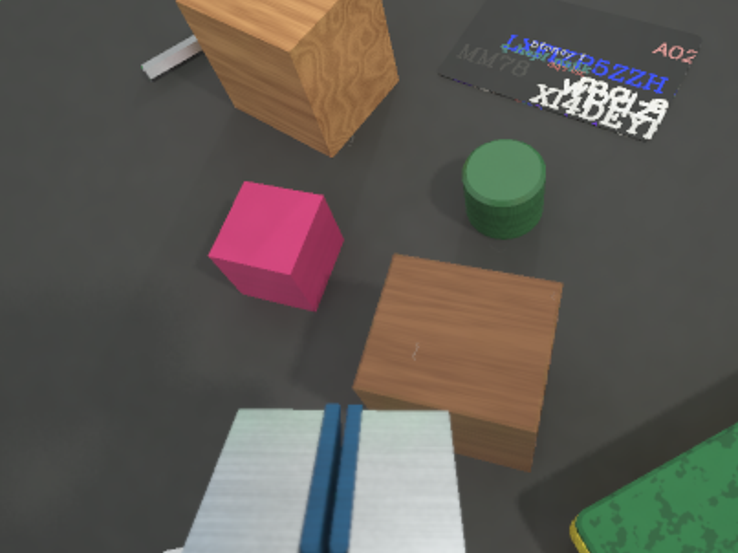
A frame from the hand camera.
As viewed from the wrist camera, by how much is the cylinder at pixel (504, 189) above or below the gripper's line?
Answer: Nudge it 0.8 cm up.
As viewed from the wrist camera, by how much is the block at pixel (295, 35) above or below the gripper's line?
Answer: Nudge it 5.2 cm up.
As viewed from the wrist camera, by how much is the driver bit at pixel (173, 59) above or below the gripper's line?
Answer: Nudge it 3.8 cm up.
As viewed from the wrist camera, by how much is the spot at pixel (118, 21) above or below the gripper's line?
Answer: Nudge it 5.3 cm up.
